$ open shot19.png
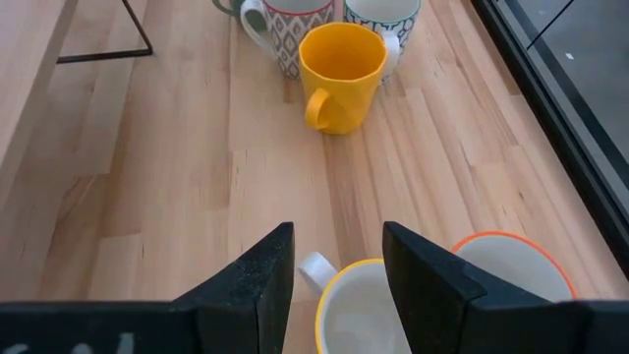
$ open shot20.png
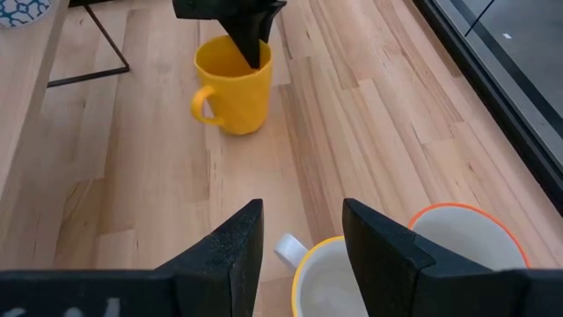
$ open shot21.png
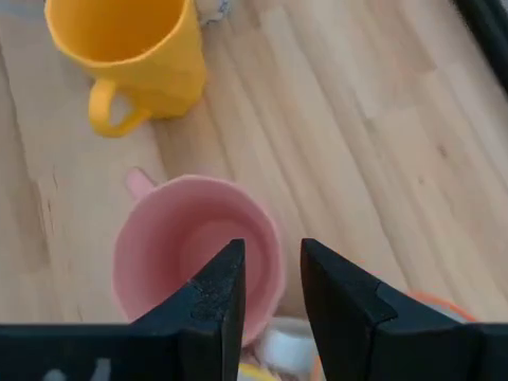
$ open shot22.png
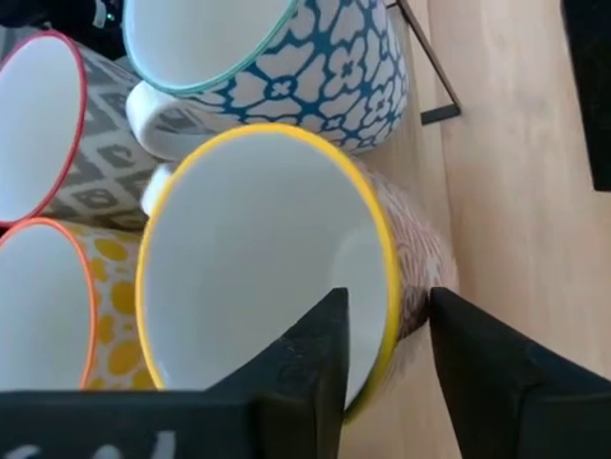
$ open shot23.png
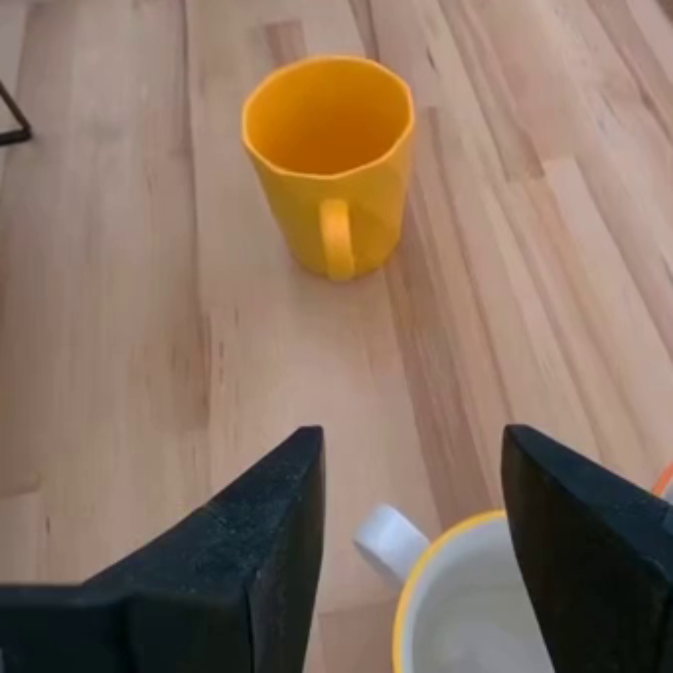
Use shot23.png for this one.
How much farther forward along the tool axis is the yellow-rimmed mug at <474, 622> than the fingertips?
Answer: About 13.4 cm.
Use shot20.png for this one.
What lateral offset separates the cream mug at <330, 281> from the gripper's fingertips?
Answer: 4.2 cm right, more or less.
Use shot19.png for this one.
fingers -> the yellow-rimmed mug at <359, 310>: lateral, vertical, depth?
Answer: Estimate: 2.3 cm right, 12.4 cm down and 9.6 cm forward.
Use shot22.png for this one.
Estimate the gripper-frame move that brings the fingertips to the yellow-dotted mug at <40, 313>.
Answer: 14.2 cm left, 3.6 cm down and 5.2 cm forward from the fingertips.
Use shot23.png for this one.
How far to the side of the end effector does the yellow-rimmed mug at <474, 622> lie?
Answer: It comes to 4.2 cm right.
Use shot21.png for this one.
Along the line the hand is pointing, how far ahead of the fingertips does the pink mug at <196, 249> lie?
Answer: 13.2 cm from the fingertips.
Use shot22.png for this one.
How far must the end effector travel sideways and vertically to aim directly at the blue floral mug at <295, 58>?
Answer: Adjust 2.9 cm left and 6.1 cm up.
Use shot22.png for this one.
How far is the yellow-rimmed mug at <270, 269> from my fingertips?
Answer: That's about 5.7 cm.
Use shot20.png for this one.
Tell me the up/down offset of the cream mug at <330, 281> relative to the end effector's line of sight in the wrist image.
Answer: Shift 16.5 cm down to line up.
